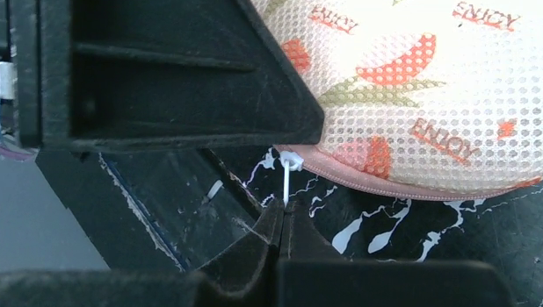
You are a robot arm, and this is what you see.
How far does point (205, 97) lie from the point of view of this shot? Give it in centimetres. A rough figure will do. 11 cm
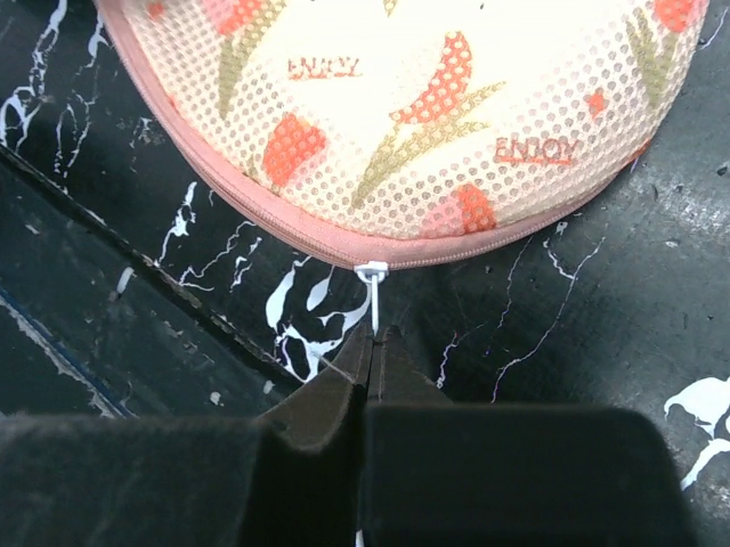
How far does point (484, 145) lie from the point of view of this shot? Give it in centimetres. A rough figure will do. 13 cm
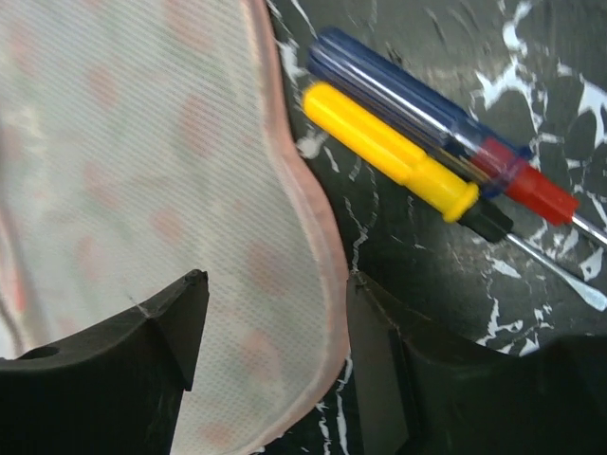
How far does point (30, 322) lie from the point of view of this shot? Give it in centimetres. A rough figure will do. 25 cm
